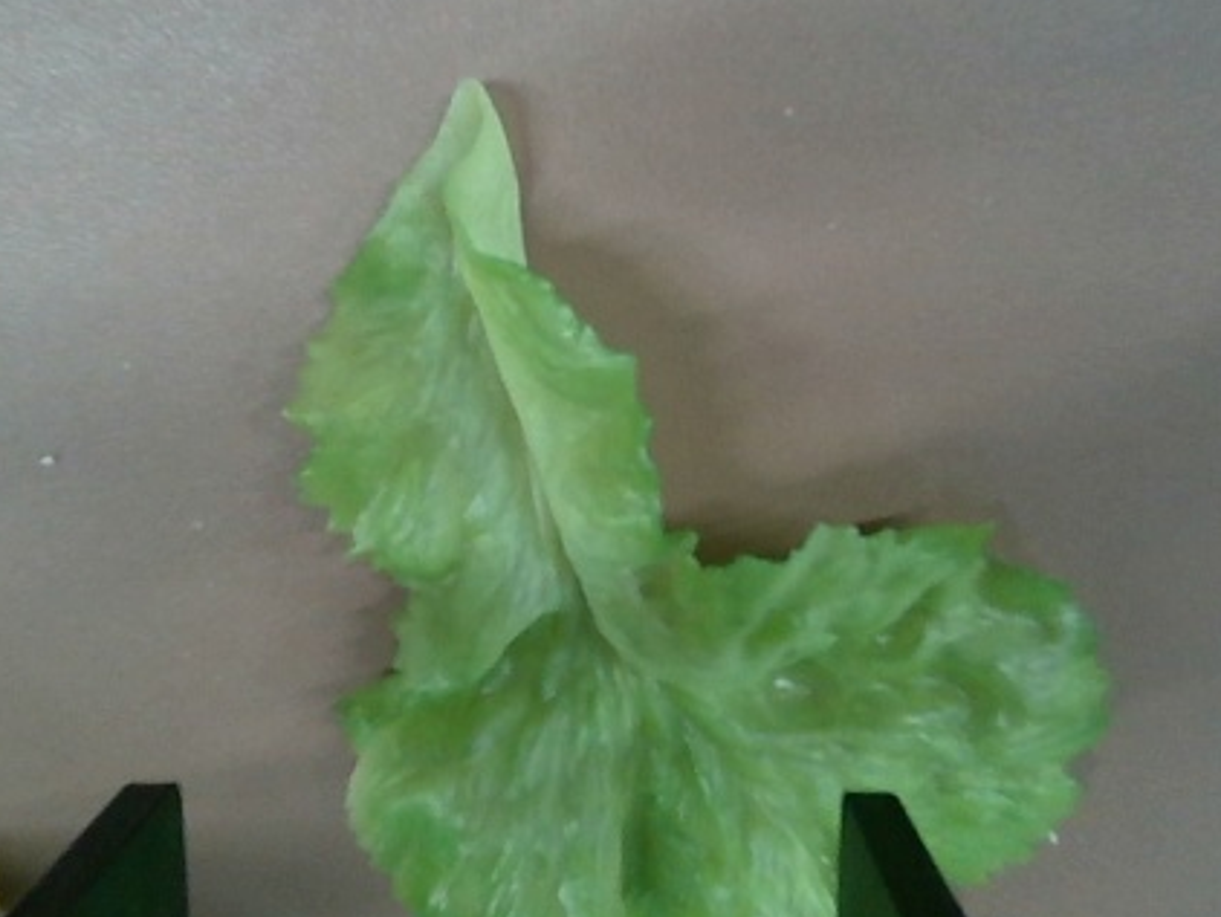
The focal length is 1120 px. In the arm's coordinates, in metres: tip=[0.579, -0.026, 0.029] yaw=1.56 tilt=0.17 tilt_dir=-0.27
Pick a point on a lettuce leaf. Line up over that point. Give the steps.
Lettuce leaf: at (617, 707)
Spot straight below the gripper: (531, 748)
Offset right in the picture: about 0.014 m
Offset up in the picture: about 0.005 m
Picture right, in the arm's axes = (cos(yaw), sin(yaw)) = (cos(1.56), sin(1.56)) = (0.011, 1.000)
Picture up, in the arm's axes = (-sin(yaw), cos(yaw)) = (-1.000, 0.011)
Move = offset right * picture right + offset up * picture up = 0.014 * (0.011, 1.000) + 0.005 * (-1.000, 0.011) = (-0.005, 0.014) m
Target = tip + move = (0.579, -0.026) + (-0.005, 0.014) = (0.574, -0.012) m
Length of the move = sqrt((-0.005)^2 + 0.014^2) = 0.015 m
Lined up to begin with (within 0.02 m)? 0.015 < 0.02, so yes
